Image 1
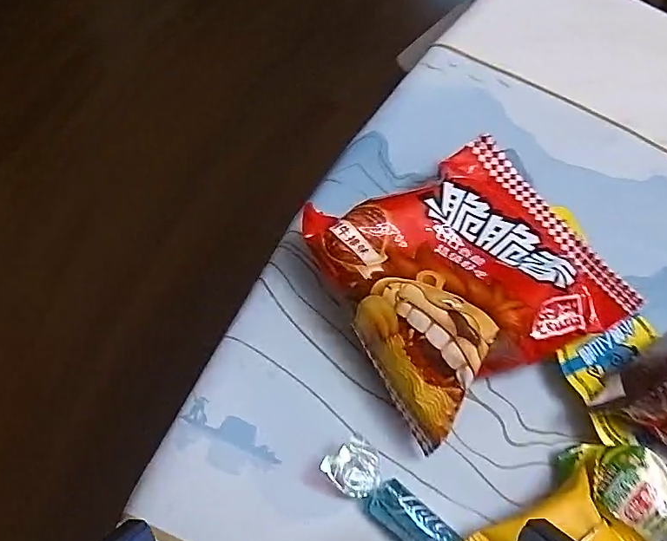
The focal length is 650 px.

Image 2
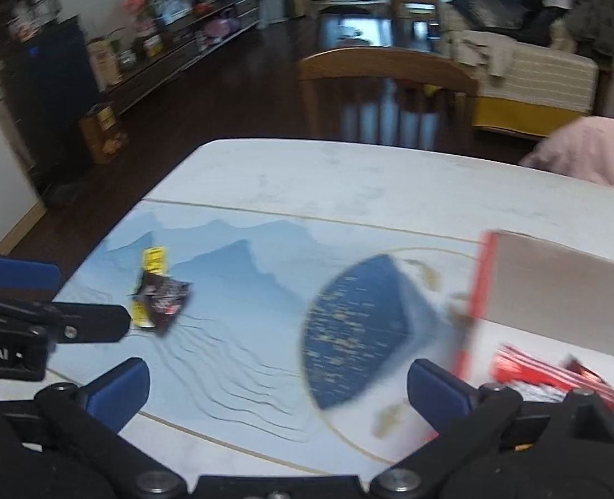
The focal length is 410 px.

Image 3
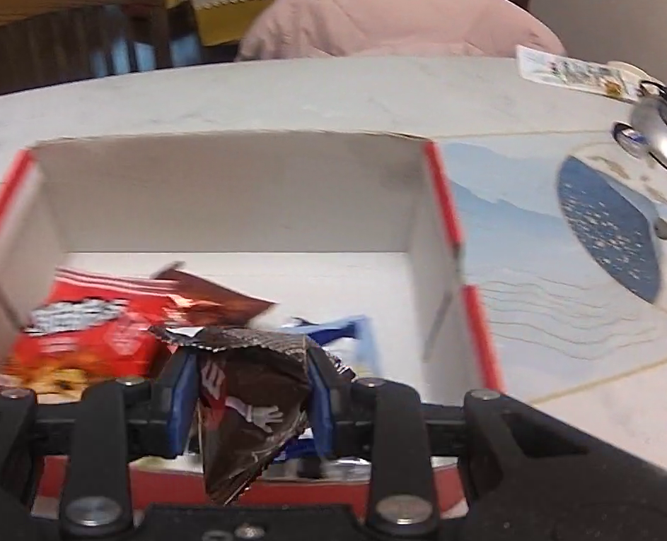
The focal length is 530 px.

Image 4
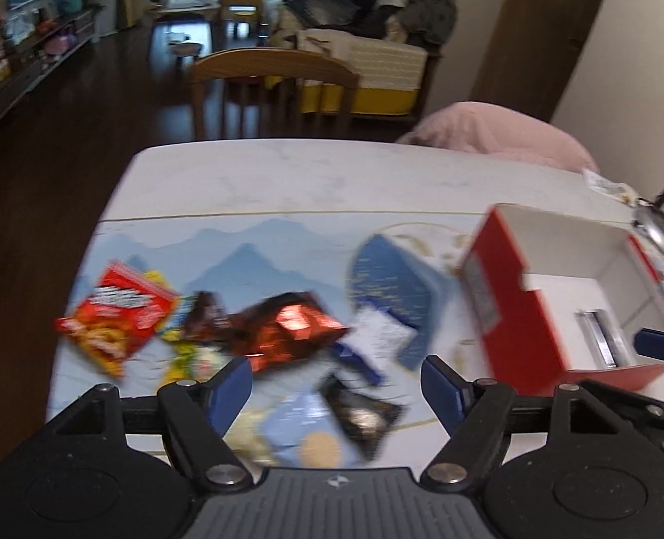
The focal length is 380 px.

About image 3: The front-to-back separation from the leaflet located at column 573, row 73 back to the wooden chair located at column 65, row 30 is 267 millimetres.
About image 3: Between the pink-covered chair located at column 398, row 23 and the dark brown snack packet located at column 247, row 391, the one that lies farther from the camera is the pink-covered chair.
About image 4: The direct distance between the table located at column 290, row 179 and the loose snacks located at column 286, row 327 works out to 277 millimetres.
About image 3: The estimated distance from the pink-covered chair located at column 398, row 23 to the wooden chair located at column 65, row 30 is 672 millimetres.
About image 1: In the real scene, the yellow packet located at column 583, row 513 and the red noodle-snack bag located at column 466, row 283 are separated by 88 millimetres, point to point.
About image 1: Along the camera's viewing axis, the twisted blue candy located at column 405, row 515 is 197 millimetres out.
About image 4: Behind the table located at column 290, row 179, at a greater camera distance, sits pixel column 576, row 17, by 1216 millimetres.
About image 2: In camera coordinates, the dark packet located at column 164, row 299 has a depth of 390 millimetres.
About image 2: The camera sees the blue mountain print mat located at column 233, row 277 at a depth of 441 millimetres.
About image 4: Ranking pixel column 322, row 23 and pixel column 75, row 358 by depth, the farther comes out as pixel column 322, row 23.
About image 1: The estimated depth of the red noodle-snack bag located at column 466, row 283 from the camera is 220 millimetres.
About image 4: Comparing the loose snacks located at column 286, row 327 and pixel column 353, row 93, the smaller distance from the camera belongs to the loose snacks located at column 286, row 327.
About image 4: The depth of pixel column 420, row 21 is 1698 millimetres.
